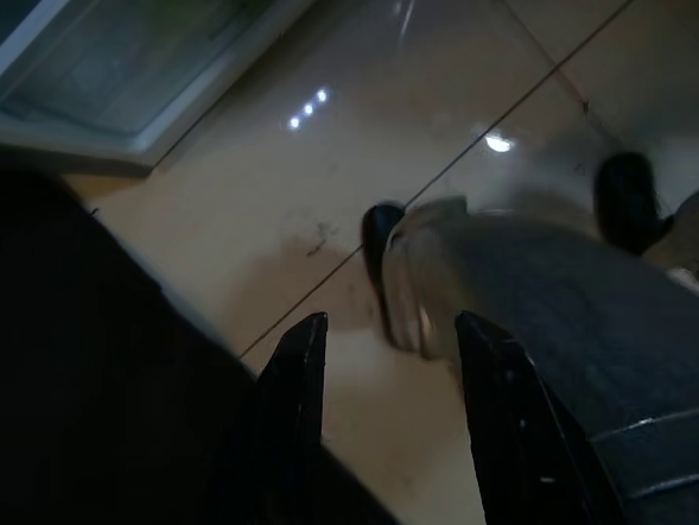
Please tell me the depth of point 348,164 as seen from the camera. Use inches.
23.6 inches
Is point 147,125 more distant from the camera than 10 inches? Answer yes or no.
yes
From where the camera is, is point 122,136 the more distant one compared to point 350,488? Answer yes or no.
no
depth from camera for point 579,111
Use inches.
23.2 inches
